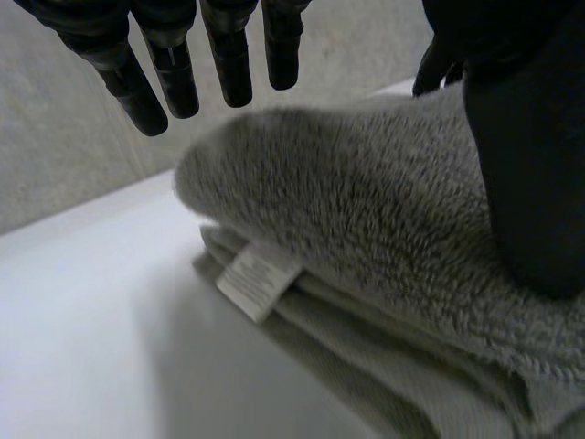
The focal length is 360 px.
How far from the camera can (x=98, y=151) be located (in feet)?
1.767

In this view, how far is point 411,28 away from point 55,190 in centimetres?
78.0

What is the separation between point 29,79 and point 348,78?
1.803ft

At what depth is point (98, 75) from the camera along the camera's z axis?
0.516m

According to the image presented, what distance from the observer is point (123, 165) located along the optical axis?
56.0cm

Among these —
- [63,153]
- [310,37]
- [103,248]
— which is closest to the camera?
[103,248]

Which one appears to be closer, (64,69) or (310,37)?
(64,69)

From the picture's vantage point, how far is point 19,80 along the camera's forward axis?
47.2 centimetres

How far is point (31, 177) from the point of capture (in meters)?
0.502

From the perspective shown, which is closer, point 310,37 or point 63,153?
point 63,153

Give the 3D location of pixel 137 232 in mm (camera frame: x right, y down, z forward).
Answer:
(-176, 12, 405)

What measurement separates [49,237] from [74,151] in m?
0.146

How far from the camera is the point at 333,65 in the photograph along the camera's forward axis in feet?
2.351

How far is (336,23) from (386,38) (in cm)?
13.5

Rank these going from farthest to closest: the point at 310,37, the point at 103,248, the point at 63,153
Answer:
the point at 310,37 > the point at 63,153 > the point at 103,248

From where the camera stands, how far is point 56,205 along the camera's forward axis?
20.63 inches

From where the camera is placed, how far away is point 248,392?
8.49 inches

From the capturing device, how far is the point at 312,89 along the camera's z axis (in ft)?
2.311

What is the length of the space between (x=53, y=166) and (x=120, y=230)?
192 millimetres

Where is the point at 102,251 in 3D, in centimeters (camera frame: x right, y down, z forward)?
(-20.3, 3.0, 38.0)

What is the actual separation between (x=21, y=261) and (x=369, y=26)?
73.2cm

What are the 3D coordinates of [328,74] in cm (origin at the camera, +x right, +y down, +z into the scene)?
(7.1, -29.7, 71.7)
